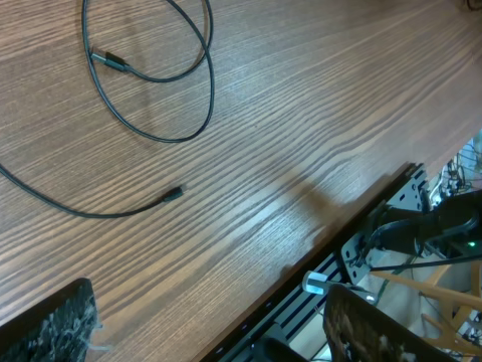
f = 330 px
Am I, at my fingertips, closer than 16 cm to the small plug at (114, 61)?
1: No 2: Yes
1
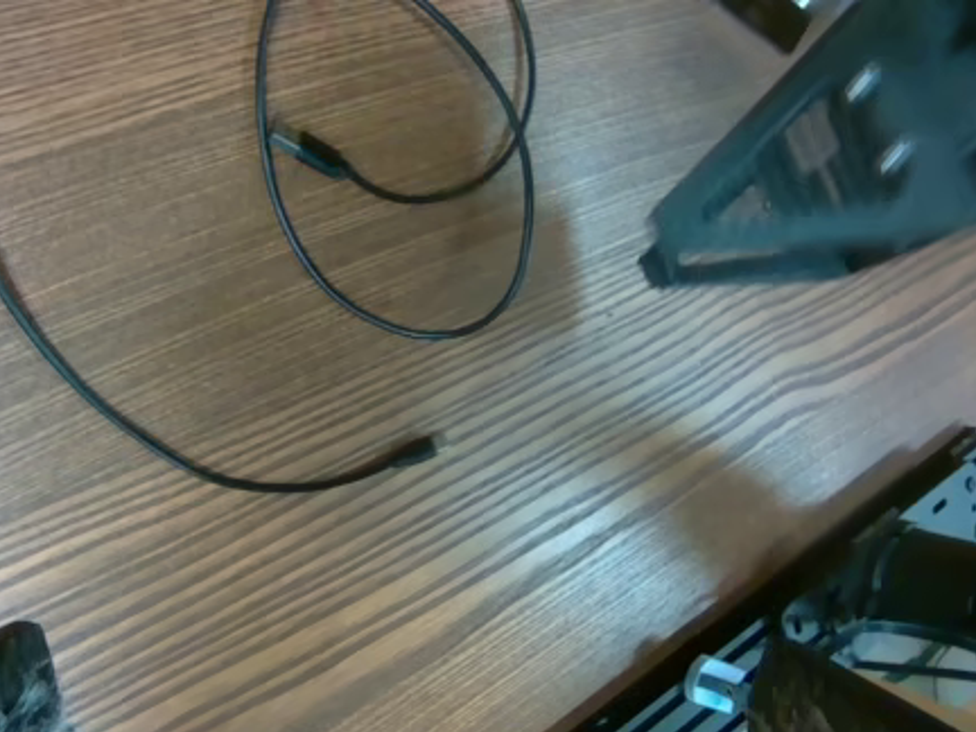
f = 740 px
Am I, at my fingertips, closer than 11 cm to the small plug at (299, 145)?
1: No 2: Yes
1
